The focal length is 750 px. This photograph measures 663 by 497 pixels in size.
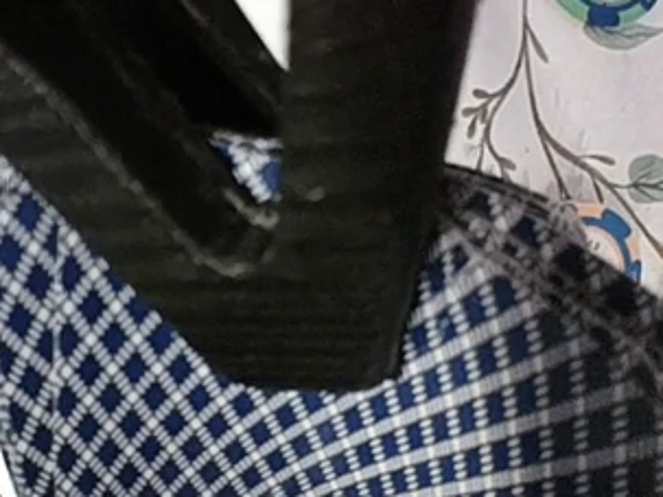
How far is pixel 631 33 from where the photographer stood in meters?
0.19

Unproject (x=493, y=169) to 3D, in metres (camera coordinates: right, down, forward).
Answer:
(0.044, -0.021, 0.197)

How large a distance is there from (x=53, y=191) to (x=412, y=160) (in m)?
0.03

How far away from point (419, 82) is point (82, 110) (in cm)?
2.3

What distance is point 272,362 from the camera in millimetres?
64

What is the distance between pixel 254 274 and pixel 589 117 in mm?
166

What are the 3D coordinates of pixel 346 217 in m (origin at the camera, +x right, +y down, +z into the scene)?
(0.001, -0.002, 0.050)

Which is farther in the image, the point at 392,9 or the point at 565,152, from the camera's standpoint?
the point at 565,152

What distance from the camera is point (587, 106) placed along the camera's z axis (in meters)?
0.20

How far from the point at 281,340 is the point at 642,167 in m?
0.17

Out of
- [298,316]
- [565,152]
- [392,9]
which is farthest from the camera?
[565,152]

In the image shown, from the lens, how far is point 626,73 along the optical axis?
0.644 ft

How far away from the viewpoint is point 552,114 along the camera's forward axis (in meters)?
0.20

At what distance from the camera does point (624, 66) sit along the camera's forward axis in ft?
0.64

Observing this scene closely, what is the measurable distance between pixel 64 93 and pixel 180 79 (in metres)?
0.02

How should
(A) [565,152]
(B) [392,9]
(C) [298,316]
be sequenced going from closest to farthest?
(B) [392,9]
(C) [298,316]
(A) [565,152]

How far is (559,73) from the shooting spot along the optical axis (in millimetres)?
194

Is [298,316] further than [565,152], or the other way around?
[565,152]

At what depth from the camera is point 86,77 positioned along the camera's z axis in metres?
0.05

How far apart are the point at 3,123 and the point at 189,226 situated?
0.61 inches

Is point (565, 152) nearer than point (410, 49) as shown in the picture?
No

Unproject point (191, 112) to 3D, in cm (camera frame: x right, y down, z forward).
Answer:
(-1.3, -1.2, 6.7)

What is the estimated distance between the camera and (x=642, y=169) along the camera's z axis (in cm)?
20.2
